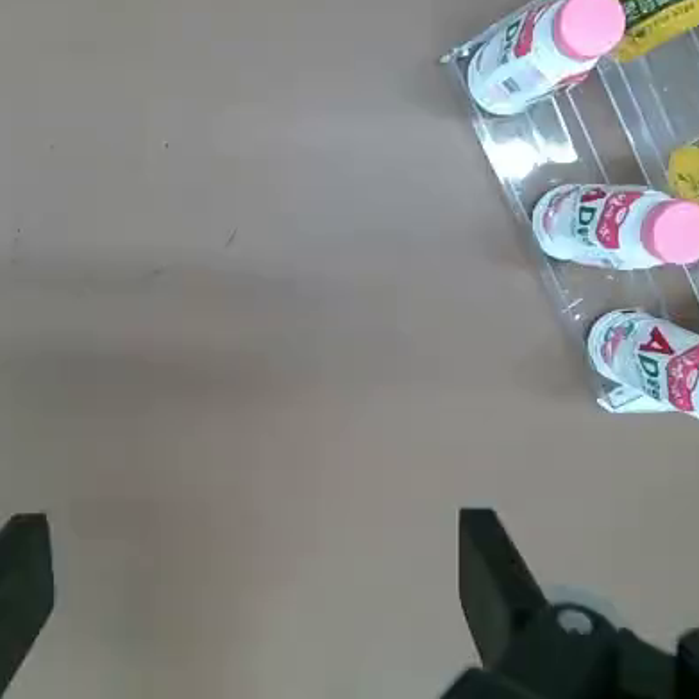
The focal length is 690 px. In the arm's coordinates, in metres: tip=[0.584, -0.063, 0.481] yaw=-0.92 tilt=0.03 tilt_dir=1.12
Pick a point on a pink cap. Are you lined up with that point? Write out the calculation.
Pink cap: pixel (589, 27)
Spot straight below the gripper: (299, 289)
Gap right in the image ~ 0.175 m
Gap up in the image ~ 0.175 m
Image right, in the arm's axes = (cos(yaw), sin(yaw)) = (cos(-0.92), sin(-0.92)) = (0.606, -0.796)
Image up, in the arm's axes = (-sin(yaw), cos(yaw)) = (0.796, 0.606)
Move = gap right * image right + gap up * image up = 0.175 * (0.606, -0.796) + 0.175 * (0.796, 0.606) = (0.245, -0.033) m
Target = tip + move = (0.584, -0.063) + (0.245, -0.033) = (0.829, -0.096) m
Length of the move = sqrt(0.245**2 + (-0.033)**2) = 0.247 m
Lined up (within 0.02 m)? 0.247 >= 0.02, so no
